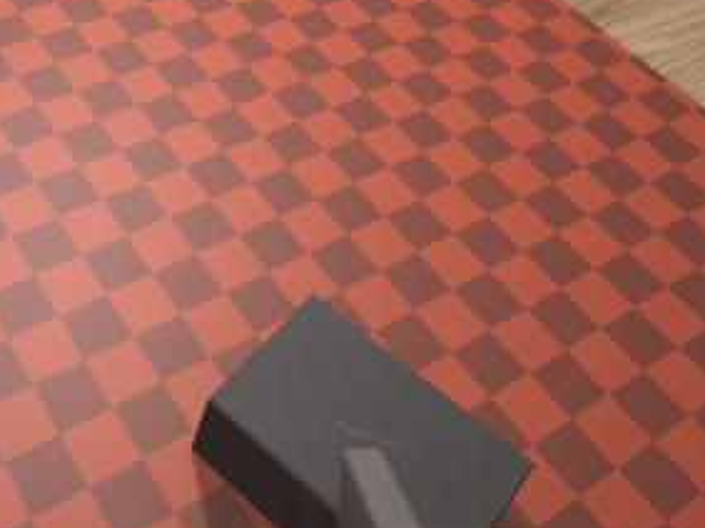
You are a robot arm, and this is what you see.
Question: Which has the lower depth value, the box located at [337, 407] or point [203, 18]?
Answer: the box located at [337, 407]

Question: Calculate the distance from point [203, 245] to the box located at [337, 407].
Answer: approx. 8.0 centimetres

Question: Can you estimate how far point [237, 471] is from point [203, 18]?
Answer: approx. 19.3 centimetres

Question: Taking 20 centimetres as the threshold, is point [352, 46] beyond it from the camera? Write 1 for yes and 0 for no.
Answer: 1

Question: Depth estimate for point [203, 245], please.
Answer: approx. 26.3 centimetres

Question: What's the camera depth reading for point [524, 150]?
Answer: approx. 33.0 centimetres

